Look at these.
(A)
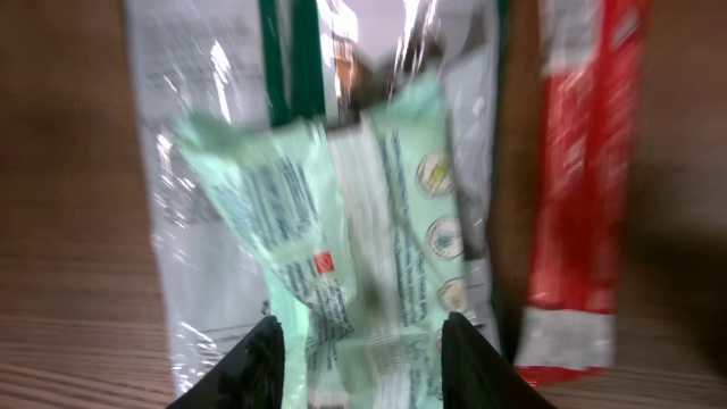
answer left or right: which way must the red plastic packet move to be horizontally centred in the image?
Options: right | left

left

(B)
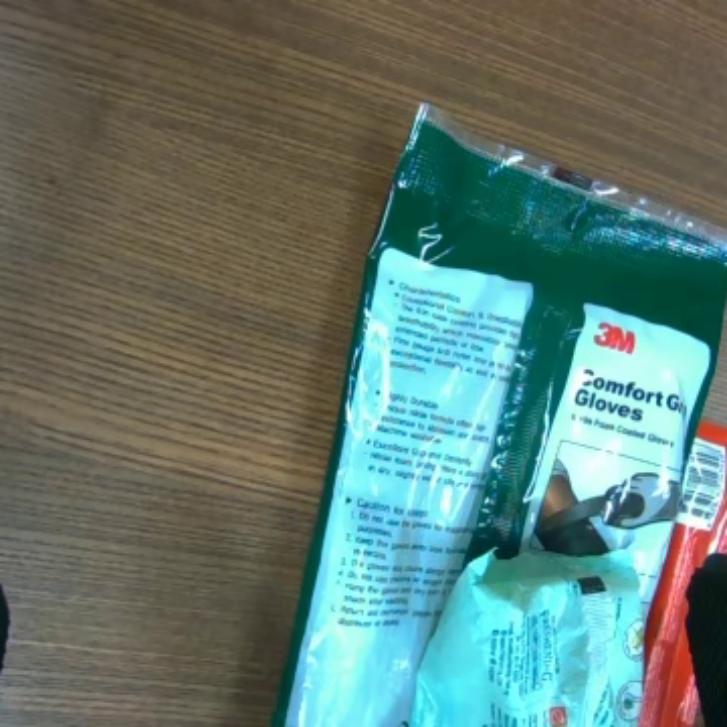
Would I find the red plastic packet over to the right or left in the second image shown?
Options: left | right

right

